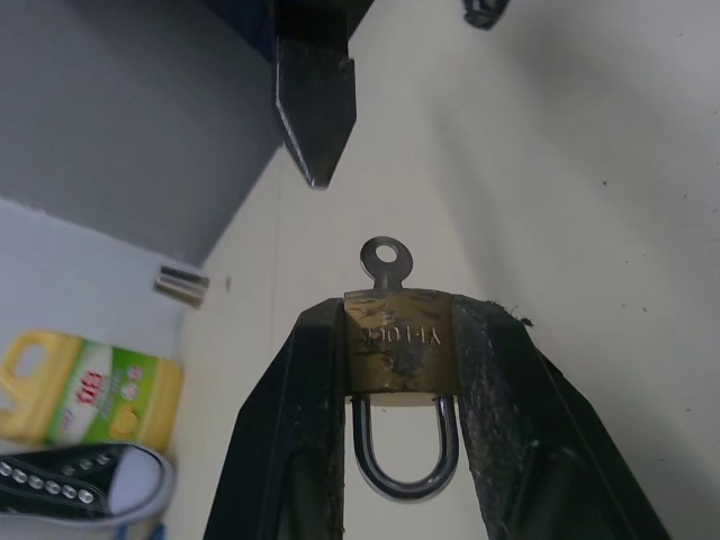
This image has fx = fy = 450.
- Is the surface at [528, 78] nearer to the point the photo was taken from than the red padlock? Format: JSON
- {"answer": null}
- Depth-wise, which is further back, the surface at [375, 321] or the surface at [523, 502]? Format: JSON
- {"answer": "surface at [375, 321]"}
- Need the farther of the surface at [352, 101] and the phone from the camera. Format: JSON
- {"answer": null}
